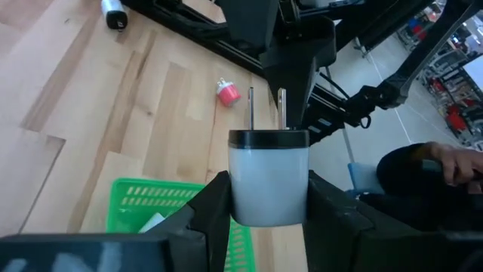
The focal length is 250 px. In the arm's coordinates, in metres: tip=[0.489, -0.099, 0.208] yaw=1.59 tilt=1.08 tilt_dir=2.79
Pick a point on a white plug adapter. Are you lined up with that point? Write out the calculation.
White plug adapter: at (269, 179)
Where the gripper would land if lowered vertically: (266, 181)
Offset right in the picture ≈ -0.015 m
Offset up in the picture ≈ -0.012 m
Picture right, in the arm's axes = (cos(yaw), sin(yaw)) = (cos(1.59), sin(1.59)) = (-0.019, 1.000)
Picture up, in the arm's axes = (-sin(yaw), cos(yaw)) = (-1.000, -0.019)
Move = offset right × picture right + offset up × picture up = -0.015 × (-0.019, 1.000) + (-0.012) × (-1.000, -0.019) = (0.012, -0.015) m
Goal = tip + move = (0.489, -0.099) + (0.012, -0.015) = (0.501, -0.114) m
Distance to move = √(0.012² + (-0.015)²) = 0.019 m
Lined up (within 0.02 m)? 0.019 < 0.02, so yes
